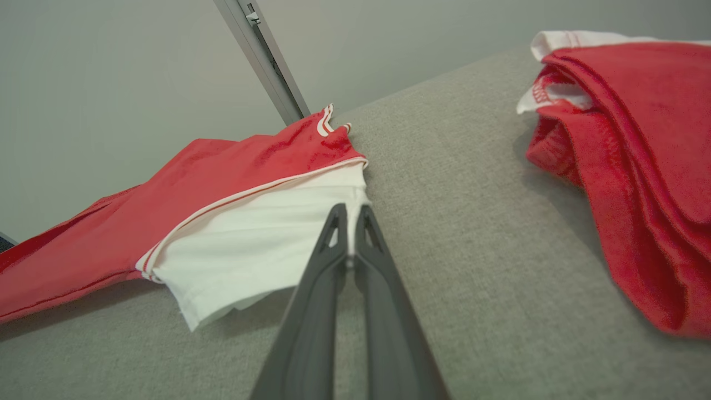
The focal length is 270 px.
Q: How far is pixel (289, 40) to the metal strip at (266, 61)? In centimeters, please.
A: 6.4
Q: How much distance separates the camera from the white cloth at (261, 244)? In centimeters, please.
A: 14.8
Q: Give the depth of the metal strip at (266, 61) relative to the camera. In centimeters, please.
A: 55.4
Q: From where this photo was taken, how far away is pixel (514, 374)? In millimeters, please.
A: 92
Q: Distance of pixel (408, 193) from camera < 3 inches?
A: no
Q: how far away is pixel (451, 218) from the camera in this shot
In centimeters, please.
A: 14.6
